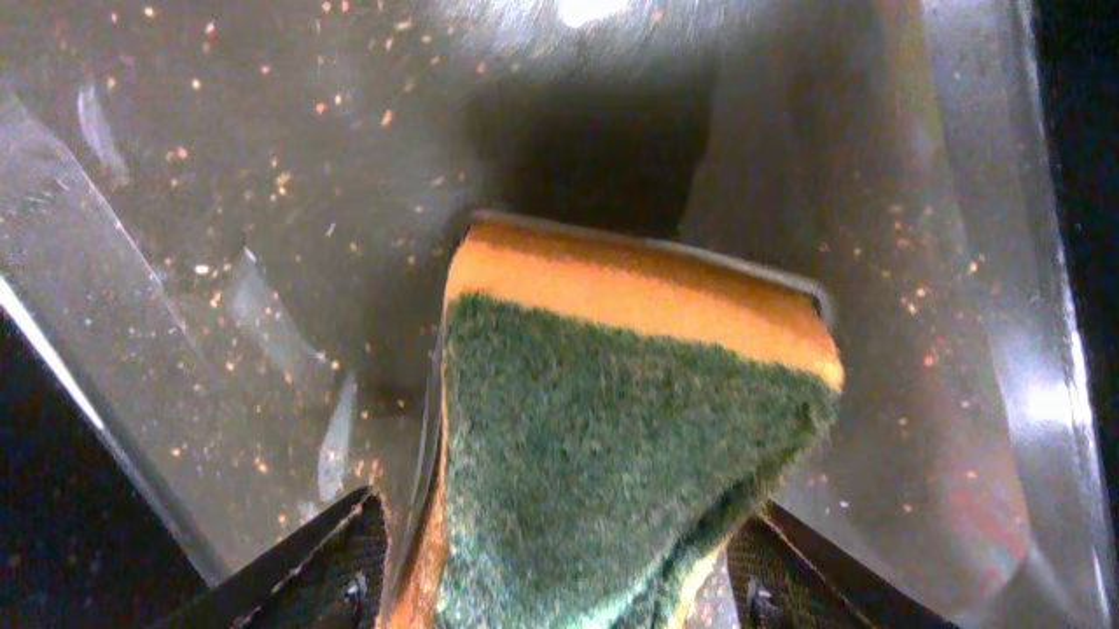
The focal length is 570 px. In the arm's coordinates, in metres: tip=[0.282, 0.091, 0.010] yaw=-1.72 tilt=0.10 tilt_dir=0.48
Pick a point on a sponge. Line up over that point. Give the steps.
Sponge: at (642, 373)
Going straight down, the gripper lands at: (558, 463)
Error right in the image ≈ 0.013 m
Error up in the image ≈ 0.031 m
Image right, in the arm's axes = (cos(yaw), sin(yaw)) = (cos(-1.72), sin(-1.72)) = (-0.149, -0.989)
Image up, in the arm's axes = (-sin(yaw), cos(yaw)) = (0.989, -0.149)
Move = error right · image right + error up · image up = 0.013 · (-0.149, -0.989) + 0.031 · (0.989, -0.149) = (0.029, -0.017) m
Goal = tip + move = (0.282, 0.091) + (0.029, -0.017) = (0.311, 0.074) m
Length of the move = √(0.029² + (-0.017)²) = 0.034 m
Lined up already (within 0.02 m)? 0.034 ≥ 0.02, so no
